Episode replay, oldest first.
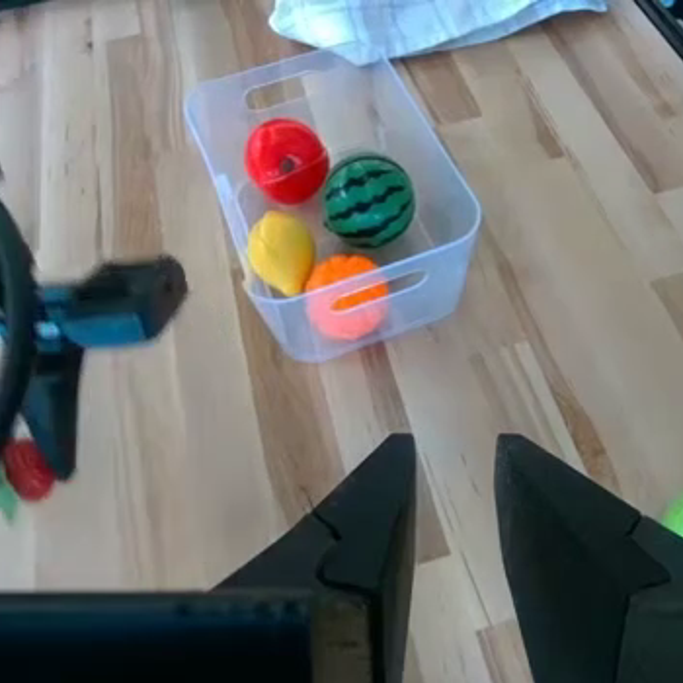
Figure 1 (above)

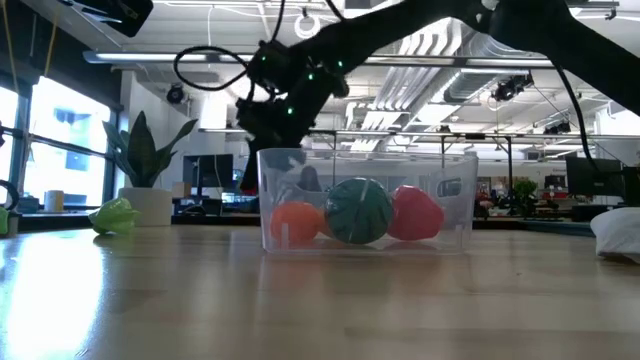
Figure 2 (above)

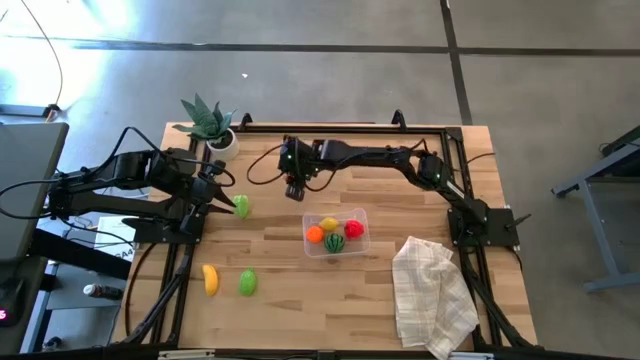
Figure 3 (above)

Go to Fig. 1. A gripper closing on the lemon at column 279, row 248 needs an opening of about 43 mm.
